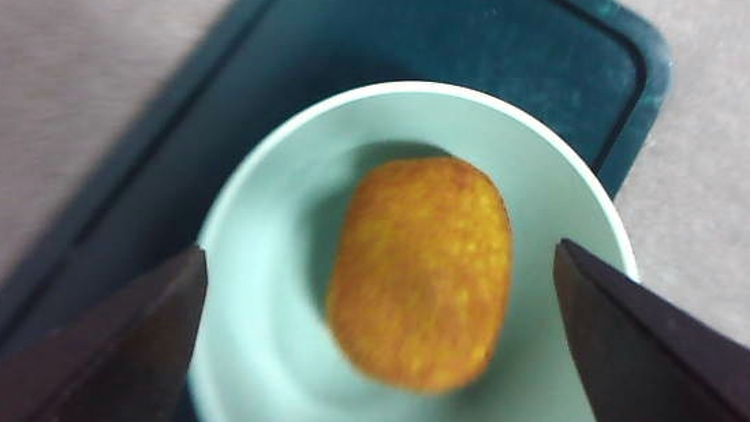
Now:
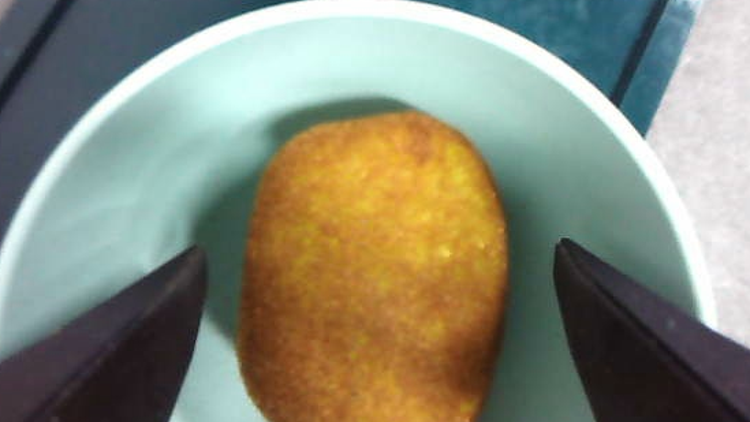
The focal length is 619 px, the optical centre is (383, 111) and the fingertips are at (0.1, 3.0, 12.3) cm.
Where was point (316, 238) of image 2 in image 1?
[390, 230]
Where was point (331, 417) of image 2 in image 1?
[389, 350]
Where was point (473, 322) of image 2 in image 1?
[487, 293]
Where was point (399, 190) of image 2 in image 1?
[445, 205]
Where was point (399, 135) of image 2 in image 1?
[447, 171]
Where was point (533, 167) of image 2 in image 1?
[533, 202]
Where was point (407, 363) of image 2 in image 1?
[442, 316]
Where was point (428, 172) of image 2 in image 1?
[464, 196]
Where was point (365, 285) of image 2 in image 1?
[420, 262]
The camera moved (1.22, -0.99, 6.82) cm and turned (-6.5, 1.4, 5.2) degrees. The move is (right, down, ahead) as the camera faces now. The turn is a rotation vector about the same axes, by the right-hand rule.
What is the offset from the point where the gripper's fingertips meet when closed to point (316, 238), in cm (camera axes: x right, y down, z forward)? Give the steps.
In image 1: (390, 230)
Lens distortion: small
With the camera's turn undone = (390, 230) rotated by (6.5, -1.4, -5.2) degrees = (382, 158)
Parallax in y = 158 - 238 = -80 px
Pixels from centre = 158 - 111 = 47 px
Depth = (focal length * move down - pixels from centre * move ahead) / parallax = (619 * (-0.99) - 47 * 6.82) / (-80) = (-612.81 - 320.54) / (-80) = -933.35 / (-80) = 11.7 cm
Right of the camera = (x - centre x) * depth / focal length = (316 - 383) * 11.7 / 619 = -1.3 cm
Down from the camera = (y - centre y) * depth / focal length = (238 - 111) * 11.7 / 619 = 2.4 cm
From the fingertips = (right, down, depth) - fingertips = (-1.3, 2.4, 11.7) - (0.1, 3.0, 12.3) = (-1.4, -0.6, -0.6) cm
Would closing now pinch that exact spot? yes
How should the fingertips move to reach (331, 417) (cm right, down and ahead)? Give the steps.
In image 1: (389, 350)
Lens distortion: small
With the camera's turn undone = (389, 350) rotated by (6.5, -1.4, -5.2) degrees = (392, 272)
Parallax in y = 272 - 417 = -145 px
Pixels from centre = 272 - 111 = 161 px
Depth = (focal length * move down - pixels from centre * move ahead) / parallax = (619 * (-0.99) - 161 * 6.82) / (-145) = (-612.81 - 1098.02) / (-145) = -1710.83 / (-145) = 11.8 cm
Right of the camera = (x - centre x) * depth / focal length = (331 - 383) * 11.8 / 619 = -1.0 cm
Down from the camera = (y - centre y) * depth / focal length = (417 - 111) * 11.8 / 619 = 5.8 cm
From the fingertips = (right, down, depth) - fingertips = (-1.0, 5.8, 11.8) - (0.1, 3.0, 12.3) = (-1.1, 2.8, -0.5) cm
Would closing now pinch that exact spot? no
